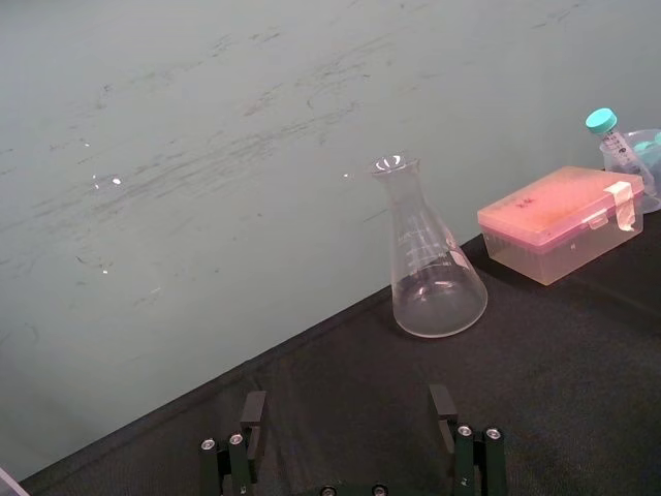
Find the difference in distance from the camera, the surface at 463,54 versus the surface at 447,358. 306 mm behind.
What's the distance to the surface at 478,47 from the camera position? 619 mm or so.
Give me the range from the camera to the surface at 332,163. Approximately 611 mm.
Tell me how much more distant the surface at 309,177 is than the surface at 479,321. Depth difference is 277 mm.
Checking: how far is the surface at 411,235 from my camera right now? Its depth is about 325 mm.
